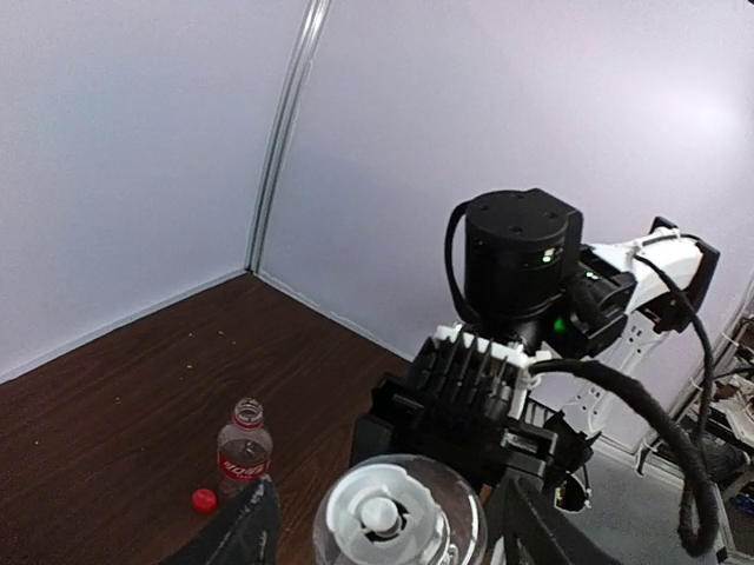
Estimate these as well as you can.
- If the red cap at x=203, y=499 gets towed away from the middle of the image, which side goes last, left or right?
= right
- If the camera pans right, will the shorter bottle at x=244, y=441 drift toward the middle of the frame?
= no
